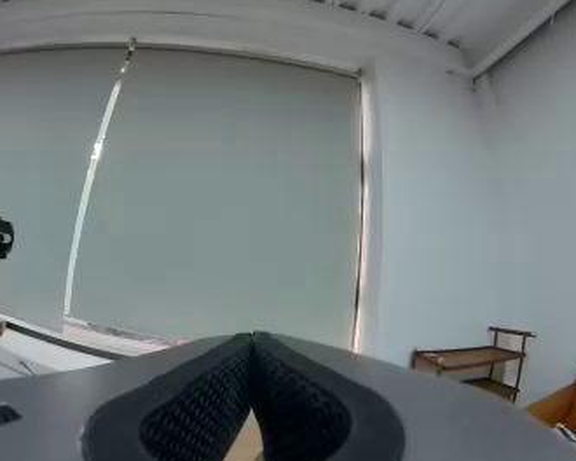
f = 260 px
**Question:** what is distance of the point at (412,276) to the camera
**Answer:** approx. 1.497 m

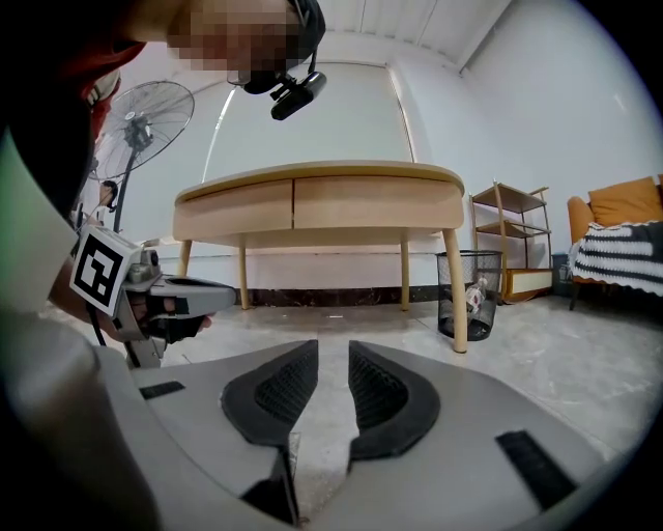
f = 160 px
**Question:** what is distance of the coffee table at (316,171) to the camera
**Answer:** approx. 0.298 m

